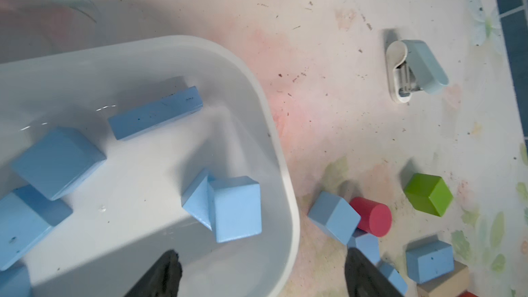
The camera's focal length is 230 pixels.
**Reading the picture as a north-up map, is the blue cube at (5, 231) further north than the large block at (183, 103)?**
no

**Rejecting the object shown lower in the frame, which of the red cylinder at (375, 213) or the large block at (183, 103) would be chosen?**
the large block

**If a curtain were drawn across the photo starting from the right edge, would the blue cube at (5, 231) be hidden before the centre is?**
no

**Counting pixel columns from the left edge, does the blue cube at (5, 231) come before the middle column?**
yes

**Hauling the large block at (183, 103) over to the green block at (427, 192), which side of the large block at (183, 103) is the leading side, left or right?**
right

